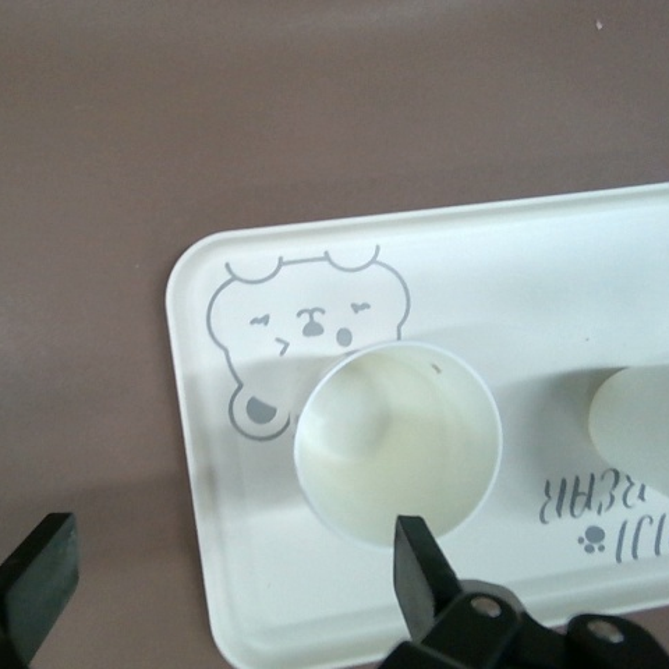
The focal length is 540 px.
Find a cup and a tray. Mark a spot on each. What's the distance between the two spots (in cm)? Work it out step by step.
Cup: at (399, 438), depth ~ 27.8 cm
Tray: at (558, 291), depth ~ 28.4 cm
Gap across the image ~ 11.5 cm
Depth gap = 28.4 - 27.8 = 0.6 cm
Total distance = sqrt(gap across the image**2 + depth gap**2) = sqrt(11.5**2 + 0.6**2) = 11.5 cm
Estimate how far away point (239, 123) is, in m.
0.269
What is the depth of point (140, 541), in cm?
26.9
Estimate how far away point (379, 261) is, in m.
0.274
